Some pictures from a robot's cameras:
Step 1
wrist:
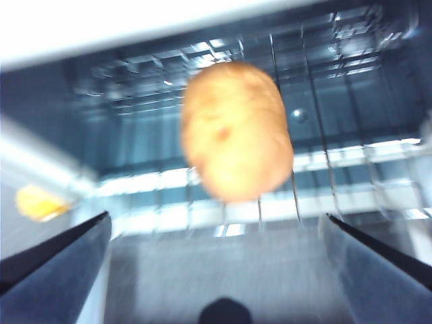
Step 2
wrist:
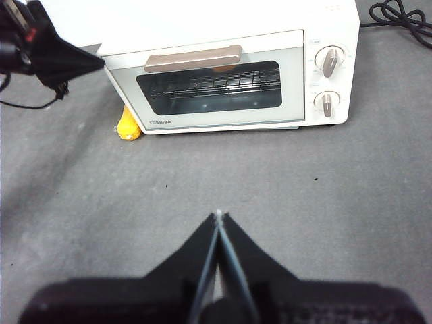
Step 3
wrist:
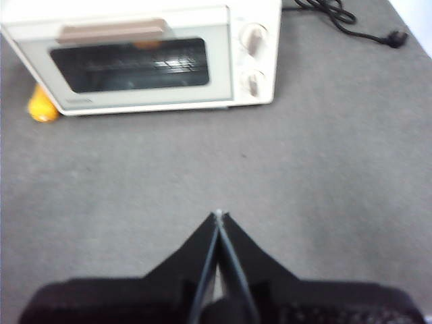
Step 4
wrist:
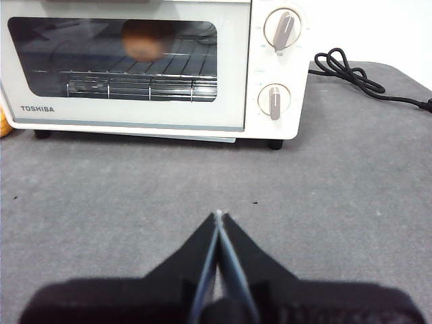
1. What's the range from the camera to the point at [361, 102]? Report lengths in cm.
54.2 cm
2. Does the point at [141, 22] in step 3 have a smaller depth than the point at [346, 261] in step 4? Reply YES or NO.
NO
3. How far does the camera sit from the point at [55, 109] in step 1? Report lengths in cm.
21.2 cm
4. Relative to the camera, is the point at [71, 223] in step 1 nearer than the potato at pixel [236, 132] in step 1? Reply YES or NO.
NO
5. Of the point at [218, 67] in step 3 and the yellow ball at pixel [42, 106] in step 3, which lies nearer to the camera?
The point at [218, 67] in step 3
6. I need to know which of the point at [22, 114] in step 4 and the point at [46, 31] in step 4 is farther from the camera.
The point at [22, 114] in step 4
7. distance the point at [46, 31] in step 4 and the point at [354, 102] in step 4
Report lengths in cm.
47.4 cm
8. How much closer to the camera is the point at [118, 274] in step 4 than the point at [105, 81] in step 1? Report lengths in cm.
3.9 cm
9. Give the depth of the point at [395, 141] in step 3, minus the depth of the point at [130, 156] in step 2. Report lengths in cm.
-9.5 cm
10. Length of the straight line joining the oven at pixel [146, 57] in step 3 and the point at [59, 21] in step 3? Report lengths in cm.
11.1 cm
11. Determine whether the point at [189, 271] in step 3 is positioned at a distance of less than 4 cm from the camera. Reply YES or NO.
NO
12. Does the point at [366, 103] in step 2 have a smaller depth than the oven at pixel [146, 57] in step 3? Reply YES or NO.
NO
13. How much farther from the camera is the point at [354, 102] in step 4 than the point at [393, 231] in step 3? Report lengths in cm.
13.6 cm
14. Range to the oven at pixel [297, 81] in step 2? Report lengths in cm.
43.5 cm
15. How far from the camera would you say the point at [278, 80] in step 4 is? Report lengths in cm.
32.8 cm
